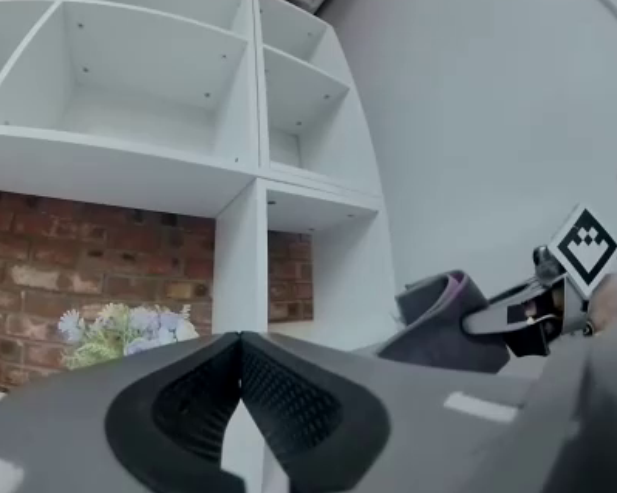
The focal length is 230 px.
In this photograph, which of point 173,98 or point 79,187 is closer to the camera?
point 79,187

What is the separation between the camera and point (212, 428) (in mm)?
83

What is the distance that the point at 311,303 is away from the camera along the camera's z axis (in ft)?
2.438

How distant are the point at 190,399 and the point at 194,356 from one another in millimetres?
16

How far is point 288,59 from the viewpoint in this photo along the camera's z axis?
0.434 metres

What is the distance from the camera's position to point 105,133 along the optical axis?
0.367 m

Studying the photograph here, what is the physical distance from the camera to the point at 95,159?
0.211m

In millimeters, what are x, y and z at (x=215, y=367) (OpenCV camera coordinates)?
(-35, 51, 86)

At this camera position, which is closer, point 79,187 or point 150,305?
point 79,187

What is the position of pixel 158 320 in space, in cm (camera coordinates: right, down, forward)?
(-22.5, 12.3, 30.8)

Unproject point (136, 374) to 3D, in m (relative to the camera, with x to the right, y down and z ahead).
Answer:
(-0.050, 0.043, 0.056)

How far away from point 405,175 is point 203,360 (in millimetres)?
922

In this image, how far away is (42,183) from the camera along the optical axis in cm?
22.8

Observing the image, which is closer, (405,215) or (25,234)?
(25,234)

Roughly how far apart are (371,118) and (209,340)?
109.6 centimetres

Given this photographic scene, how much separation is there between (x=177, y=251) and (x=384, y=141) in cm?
87.4

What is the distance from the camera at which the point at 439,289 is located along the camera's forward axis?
292 mm

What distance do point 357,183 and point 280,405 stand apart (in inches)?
20.35

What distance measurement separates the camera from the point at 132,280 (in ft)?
1.416

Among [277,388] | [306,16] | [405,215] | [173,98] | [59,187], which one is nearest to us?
[277,388]

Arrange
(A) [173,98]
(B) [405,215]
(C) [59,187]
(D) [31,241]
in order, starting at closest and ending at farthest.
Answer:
(C) [59,187] → (D) [31,241] → (A) [173,98] → (B) [405,215]

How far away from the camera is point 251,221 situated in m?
0.330

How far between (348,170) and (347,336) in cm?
38.5
